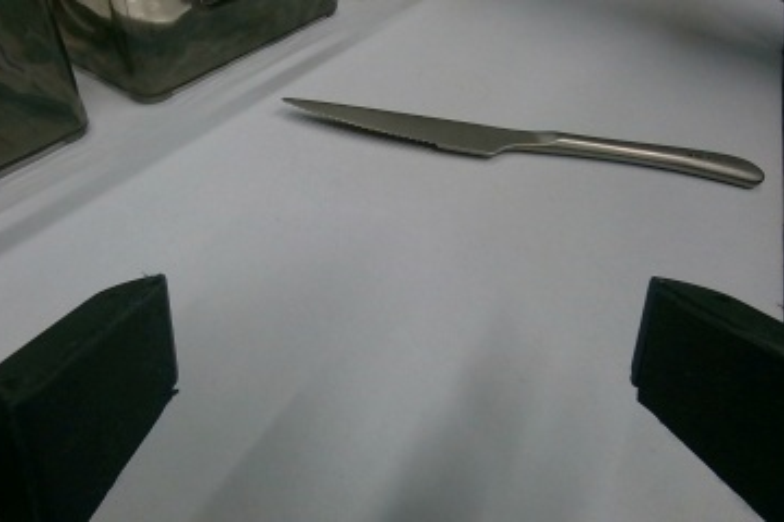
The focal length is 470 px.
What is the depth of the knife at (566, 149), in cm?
22.5
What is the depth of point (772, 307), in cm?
18.1
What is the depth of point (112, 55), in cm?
19.8
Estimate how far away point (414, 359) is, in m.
0.146
